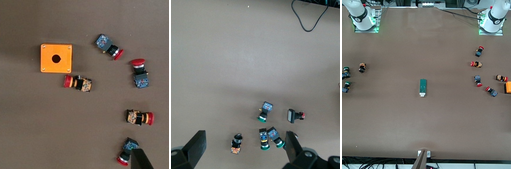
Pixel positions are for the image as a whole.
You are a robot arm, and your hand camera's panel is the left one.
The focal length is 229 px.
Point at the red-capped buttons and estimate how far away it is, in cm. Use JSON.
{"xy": [139, 117], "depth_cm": 65.1}
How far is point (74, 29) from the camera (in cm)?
62.6
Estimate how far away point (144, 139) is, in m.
0.69
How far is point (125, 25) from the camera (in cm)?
62.7
